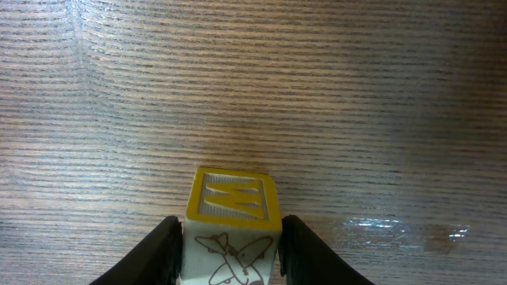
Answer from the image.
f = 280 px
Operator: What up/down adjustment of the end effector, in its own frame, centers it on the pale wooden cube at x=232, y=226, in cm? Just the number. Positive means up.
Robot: 1.0
